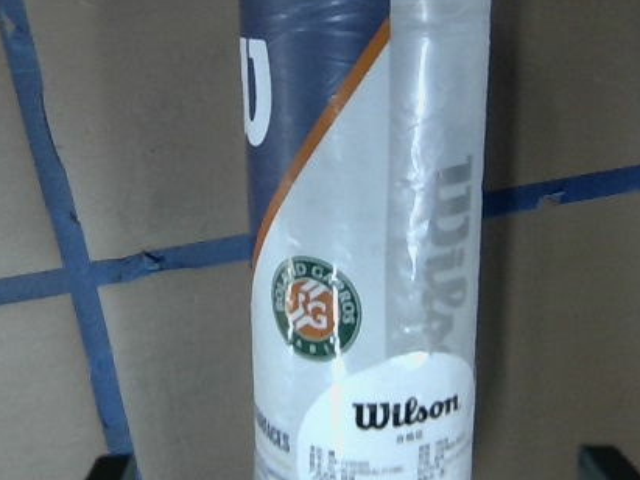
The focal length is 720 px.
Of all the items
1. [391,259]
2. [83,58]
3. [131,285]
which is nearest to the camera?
[391,259]

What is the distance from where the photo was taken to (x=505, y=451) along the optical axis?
305 mm

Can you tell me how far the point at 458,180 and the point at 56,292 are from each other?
157mm

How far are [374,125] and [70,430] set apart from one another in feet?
0.597

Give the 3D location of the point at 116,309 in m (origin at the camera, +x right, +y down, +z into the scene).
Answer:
(-0.077, 0.026, 0.273)

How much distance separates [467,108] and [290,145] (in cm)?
5.0

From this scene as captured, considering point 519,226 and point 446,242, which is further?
point 519,226

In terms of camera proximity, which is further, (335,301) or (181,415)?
(181,415)

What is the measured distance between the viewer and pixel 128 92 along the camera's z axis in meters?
0.249

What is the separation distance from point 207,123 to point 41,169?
0.062m

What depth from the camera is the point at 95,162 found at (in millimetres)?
256

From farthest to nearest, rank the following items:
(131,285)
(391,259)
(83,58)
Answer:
(131,285) → (83,58) → (391,259)

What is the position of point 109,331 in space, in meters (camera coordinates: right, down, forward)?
(-0.080, 0.035, 0.275)

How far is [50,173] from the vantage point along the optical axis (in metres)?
0.255

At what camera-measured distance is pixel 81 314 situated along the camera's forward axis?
0.272 metres

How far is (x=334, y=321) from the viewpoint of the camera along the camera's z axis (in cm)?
20.3

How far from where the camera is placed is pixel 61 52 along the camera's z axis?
0.799ft

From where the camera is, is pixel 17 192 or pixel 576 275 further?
pixel 576 275

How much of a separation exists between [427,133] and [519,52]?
8.7 centimetres

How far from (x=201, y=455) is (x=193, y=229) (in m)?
0.095

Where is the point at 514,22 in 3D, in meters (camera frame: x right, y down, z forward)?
(0.069, -0.077, 0.254)

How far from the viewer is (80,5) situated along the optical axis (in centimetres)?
23.9

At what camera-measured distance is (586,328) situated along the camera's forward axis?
29.2cm
